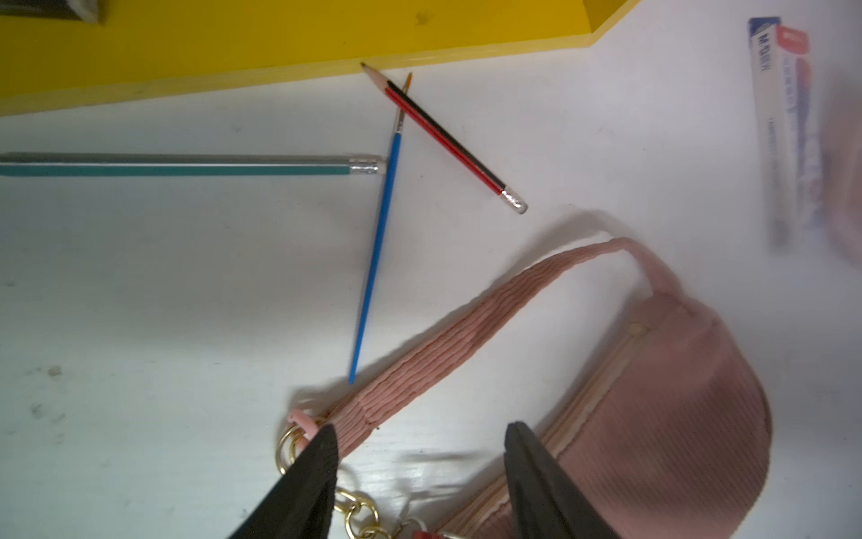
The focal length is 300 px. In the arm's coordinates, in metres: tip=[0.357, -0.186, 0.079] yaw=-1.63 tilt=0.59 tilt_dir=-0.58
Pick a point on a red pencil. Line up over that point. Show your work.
Red pencil: pixel (387, 86)
Going straight down, the gripper lands at: (385, 372)
Offset right in the image: about 0.001 m
Offset up in the image: about 0.142 m
Image right, in the arm's axes = (cos(yaw), sin(yaw)) = (cos(-1.63), sin(-1.63)) = (-0.059, -0.998)
Image up, in the arm's axes = (-sin(yaw), cos(yaw)) = (0.998, -0.059)
Move = offset right * image right + offset up * image up = 0.001 * (-0.059, -0.998) + 0.142 * (0.998, -0.059) = (0.142, -0.009) m
Target = tip + move = (0.357, -0.186) + (0.142, -0.009) = (0.499, -0.195) m
Length of the move = sqrt(0.142^2 + (-0.009)^2) = 0.142 m
Lined up before the move (within 0.02 m)? 0.142 >= 0.02, so no
